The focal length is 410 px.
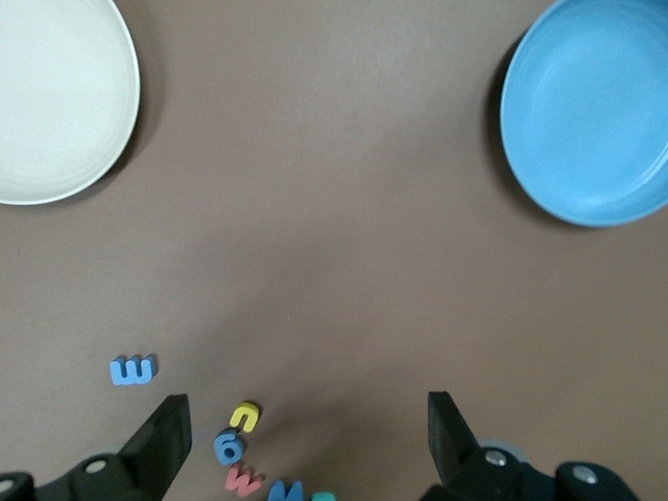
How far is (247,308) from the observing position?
37.2 centimetres

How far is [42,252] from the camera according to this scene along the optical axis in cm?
35.1

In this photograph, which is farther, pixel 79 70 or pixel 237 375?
pixel 237 375

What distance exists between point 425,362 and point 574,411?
173 millimetres

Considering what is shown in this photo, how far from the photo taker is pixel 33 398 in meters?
0.376

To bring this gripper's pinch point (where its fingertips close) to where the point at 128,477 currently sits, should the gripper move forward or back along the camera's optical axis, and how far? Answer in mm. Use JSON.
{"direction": "back", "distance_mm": 62}

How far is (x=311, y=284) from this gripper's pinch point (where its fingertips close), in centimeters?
21.0

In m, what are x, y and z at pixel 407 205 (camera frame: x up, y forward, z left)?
(0.042, 0.363, -0.064)

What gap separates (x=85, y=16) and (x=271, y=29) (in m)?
0.144

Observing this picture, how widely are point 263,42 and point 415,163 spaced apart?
16.3 centimetres

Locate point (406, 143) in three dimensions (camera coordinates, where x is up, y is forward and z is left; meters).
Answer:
(0.095, 0.353, -0.061)

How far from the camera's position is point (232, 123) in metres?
0.341

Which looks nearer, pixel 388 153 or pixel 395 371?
pixel 388 153

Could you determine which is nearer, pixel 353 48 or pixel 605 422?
pixel 353 48

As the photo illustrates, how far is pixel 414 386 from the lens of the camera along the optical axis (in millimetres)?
398

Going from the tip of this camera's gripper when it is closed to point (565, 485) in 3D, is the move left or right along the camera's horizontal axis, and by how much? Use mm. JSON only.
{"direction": "right", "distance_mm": 64}

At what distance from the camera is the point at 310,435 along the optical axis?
40.1 centimetres

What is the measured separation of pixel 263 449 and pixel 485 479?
0.354 m

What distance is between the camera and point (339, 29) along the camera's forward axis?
0.332 m

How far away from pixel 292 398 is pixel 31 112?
0.334 meters

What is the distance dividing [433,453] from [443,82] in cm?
30.3

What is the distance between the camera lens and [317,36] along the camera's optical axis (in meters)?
0.332

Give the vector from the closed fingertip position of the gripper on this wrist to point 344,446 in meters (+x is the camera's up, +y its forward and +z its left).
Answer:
(-0.136, 0.242, -0.019)

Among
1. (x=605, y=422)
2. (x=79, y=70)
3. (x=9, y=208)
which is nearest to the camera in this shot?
(x=79, y=70)

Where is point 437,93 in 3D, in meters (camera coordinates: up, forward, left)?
(0.137, 0.347, -0.087)

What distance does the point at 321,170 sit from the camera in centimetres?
35.3

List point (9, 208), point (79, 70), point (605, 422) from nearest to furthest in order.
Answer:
point (79, 70) → point (9, 208) → point (605, 422)
